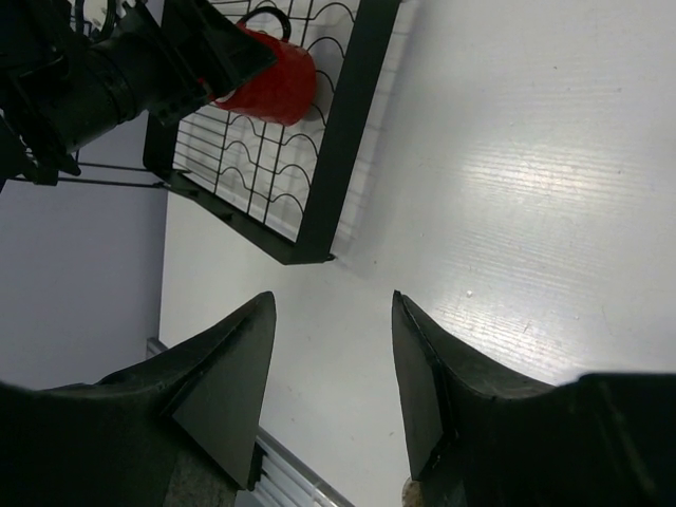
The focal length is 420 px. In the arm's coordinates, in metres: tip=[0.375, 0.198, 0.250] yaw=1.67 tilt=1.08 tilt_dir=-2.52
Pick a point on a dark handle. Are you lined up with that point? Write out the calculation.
Dark handle: at (282, 20)
Spot straight below the gripper: (551, 273)
Gap right in the picture: about -0.280 m
Gap up in the picture: about 0.286 m
Picture right, in the arm's axes = (cos(yaw), sin(yaw)) = (cos(1.67), sin(1.67)) = (-0.099, 0.995)
Picture up, in the arm's axes = (-sin(yaw), cos(yaw)) = (-0.995, -0.099)
Move = gap right * picture right + gap up * picture up = -0.280 * (-0.099, 0.995) + 0.286 * (-0.995, -0.099) = (-0.257, -0.307) m
Goal = tip + move = (0.375, 0.198) + (-0.257, -0.307) = (0.118, -0.109) m
Length of the move = sqrt((-0.257)^2 + (-0.307)^2) = 0.400 m
Lined up (within 0.02 m)? 0.400 >= 0.02, so no
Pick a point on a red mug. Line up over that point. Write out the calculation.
Red mug: at (278, 95)
Spot straight below the gripper: (551, 273)
Gap right in the picture: about -0.238 m
Gap up in the picture: about 0.176 m
Picture right, in the arm's axes = (cos(yaw), sin(yaw)) = (cos(1.67), sin(1.67)) = (-0.099, 0.995)
Picture up, in the arm's axes = (-sin(yaw), cos(yaw)) = (-0.995, -0.099)
Move = gap right * picture right + gap up * picture up = -0.238 * (-0.099, 0.995) + 0.176 * (-0.995, -0.099) = (-0.152, -0.254) m
Goal = tip + move = (0.375, 0.198) + (-0.152, -0.254) = (0.223, -0.056) m
Length of the move = sqrt((-0.152)^2 + (-0.254)^2) = 0.296 m
Lined up already (within 0.02 m)? 0.296 >= 0.02, so no
